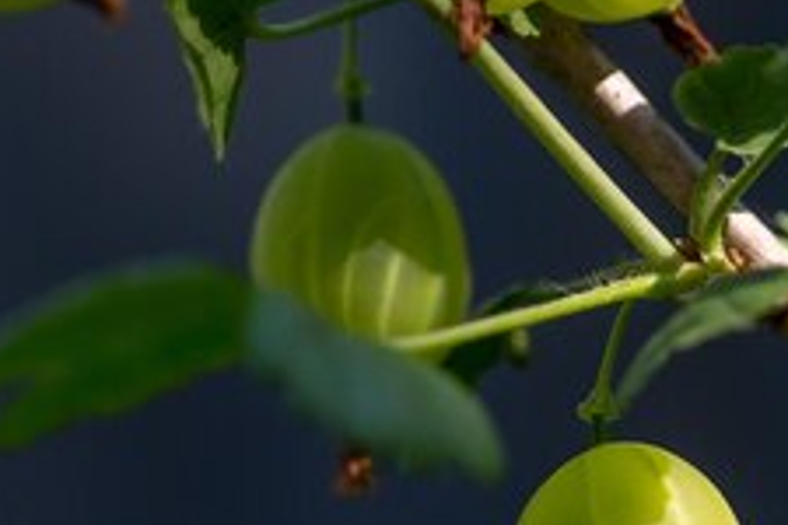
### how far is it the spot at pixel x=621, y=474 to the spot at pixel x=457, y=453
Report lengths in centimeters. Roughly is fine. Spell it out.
five centimetres

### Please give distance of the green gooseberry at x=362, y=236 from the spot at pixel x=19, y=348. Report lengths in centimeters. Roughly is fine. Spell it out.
five centimetres

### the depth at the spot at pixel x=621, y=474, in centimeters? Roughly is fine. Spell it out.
twenty-seven centimetres

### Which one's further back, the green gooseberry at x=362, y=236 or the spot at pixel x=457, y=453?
the green gooseberry at x=362, y=236

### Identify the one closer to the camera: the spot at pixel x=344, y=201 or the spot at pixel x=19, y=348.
the spot at pixel x=19, y=348

